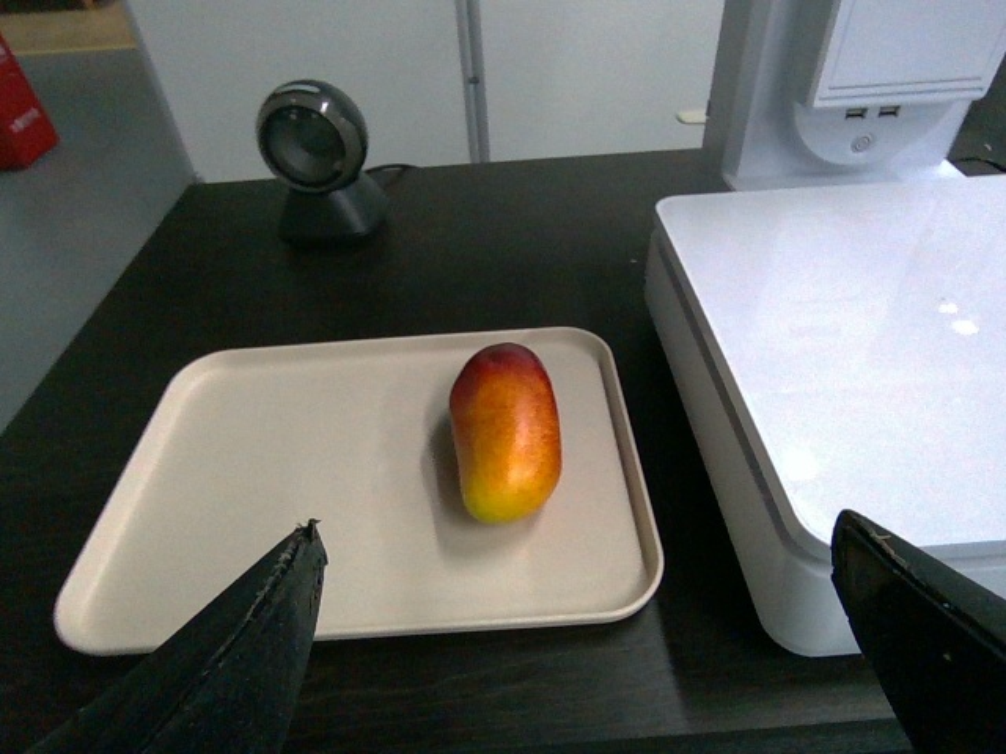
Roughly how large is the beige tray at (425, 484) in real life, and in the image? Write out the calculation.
True size ~ 30.1 cm
Endpoints: (107, 504), (641, 471)
Size in the image = sqrt((641 - 107)**2 + (504 - 471)**2) = 535 px
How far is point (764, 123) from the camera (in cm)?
47.1
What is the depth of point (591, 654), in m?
0.291
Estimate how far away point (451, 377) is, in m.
0.431
